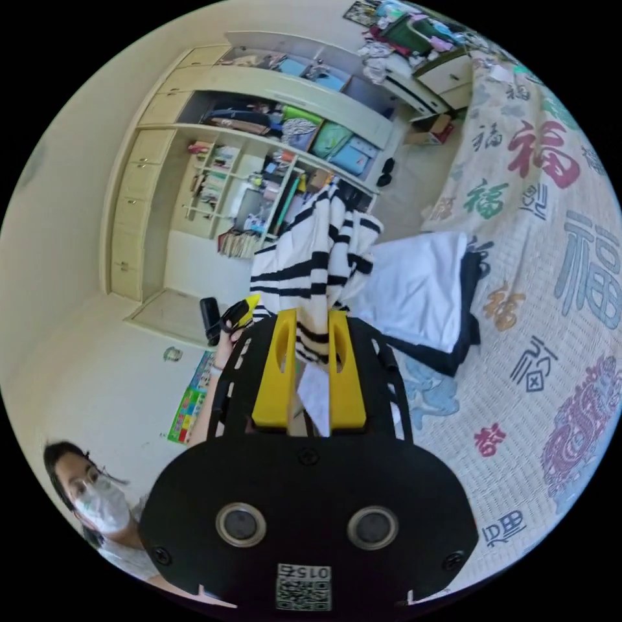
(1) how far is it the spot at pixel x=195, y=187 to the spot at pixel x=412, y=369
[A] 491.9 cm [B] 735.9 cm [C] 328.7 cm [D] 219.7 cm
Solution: D
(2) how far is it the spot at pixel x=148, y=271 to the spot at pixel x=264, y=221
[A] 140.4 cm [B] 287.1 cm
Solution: A
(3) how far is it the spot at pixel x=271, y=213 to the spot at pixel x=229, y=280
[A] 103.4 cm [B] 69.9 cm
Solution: A
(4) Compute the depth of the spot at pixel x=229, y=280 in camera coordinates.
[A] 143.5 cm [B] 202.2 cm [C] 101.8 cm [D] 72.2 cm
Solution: B
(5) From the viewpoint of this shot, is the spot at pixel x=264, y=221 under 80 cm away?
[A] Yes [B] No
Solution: B
